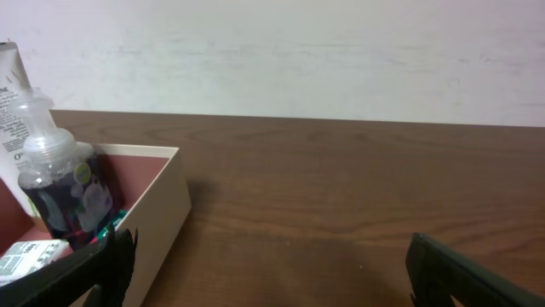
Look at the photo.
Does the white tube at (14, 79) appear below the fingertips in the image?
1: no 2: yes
1
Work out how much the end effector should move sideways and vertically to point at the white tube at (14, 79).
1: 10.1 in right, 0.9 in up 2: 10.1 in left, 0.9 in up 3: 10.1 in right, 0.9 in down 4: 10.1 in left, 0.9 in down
2
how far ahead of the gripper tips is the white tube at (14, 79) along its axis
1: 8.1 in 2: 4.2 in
1
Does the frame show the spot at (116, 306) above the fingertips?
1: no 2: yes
1
